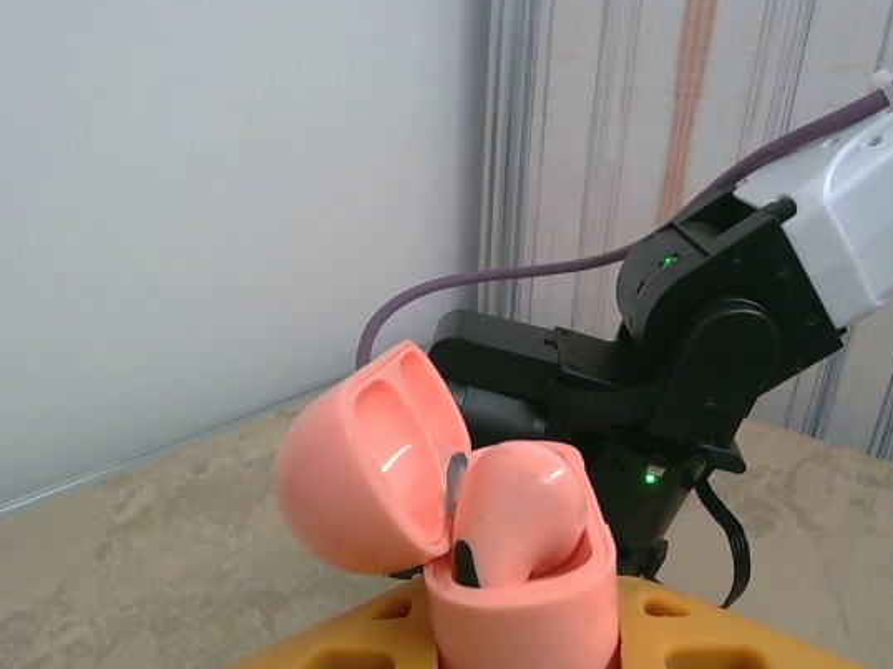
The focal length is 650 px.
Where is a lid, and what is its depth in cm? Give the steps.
Location: (367, 452)
Edge pixels: (327, 393), (435, 556)
Size in pixels = √((435 - 327)² + (556 - 393)²) = 196 px
Real size ≈ 2.3 cm
Depth = focal length × real size / size in pixels = 650 × 2.3 / 196 = 7.6 cm
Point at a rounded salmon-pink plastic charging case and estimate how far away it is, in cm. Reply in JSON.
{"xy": [528, 651], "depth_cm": 6.8}
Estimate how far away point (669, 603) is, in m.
0.082
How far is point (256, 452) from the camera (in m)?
0.601
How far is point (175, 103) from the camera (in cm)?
59.7
